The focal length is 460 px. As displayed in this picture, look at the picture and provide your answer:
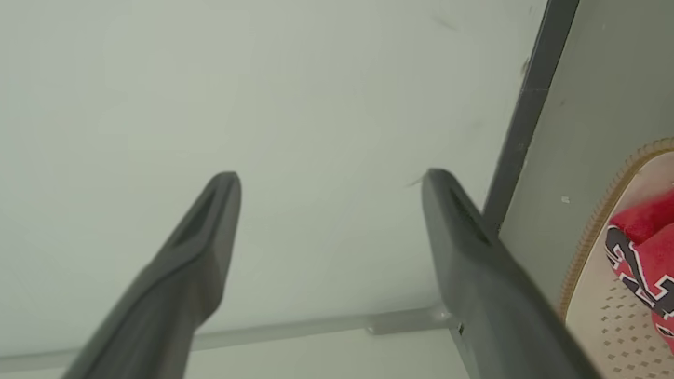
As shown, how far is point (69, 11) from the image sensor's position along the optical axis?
477mm

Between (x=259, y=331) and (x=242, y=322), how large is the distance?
38mm

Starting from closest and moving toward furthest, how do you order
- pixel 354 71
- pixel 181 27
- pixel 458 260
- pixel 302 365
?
1. pixel 458 260
2. pixel 181 27
3. pixel 354 71
4. pixel 302 365

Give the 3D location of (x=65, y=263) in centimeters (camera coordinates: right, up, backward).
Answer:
(-43.1, -11.9, -71.6)

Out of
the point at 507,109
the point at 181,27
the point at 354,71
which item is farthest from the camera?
the point at 507,109

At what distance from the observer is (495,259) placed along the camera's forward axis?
87 mm

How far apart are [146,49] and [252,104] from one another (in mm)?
148

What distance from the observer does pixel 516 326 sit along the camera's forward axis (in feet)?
0.254

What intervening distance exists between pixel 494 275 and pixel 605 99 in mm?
611

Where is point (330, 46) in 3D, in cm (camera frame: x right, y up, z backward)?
(-0.8, 18.2, -58.0)

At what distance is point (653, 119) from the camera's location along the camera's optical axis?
53.3cm

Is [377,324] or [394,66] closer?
[394,66]

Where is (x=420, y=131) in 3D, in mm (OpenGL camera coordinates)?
(126, 88, -704)

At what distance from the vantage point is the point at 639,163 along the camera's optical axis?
37.5 centimetres

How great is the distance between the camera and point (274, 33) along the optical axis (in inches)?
21.66

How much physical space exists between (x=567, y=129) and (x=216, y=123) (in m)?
0.489

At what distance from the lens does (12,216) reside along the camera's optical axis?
63.5 centimetres

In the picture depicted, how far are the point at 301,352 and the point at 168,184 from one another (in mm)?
424

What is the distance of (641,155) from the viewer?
1.202ft

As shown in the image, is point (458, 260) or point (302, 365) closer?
point (458, 260)

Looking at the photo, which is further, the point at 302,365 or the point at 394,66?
the point at 302,365

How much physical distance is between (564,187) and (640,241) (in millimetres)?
341

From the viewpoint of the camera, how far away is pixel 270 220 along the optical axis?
0.754 meters
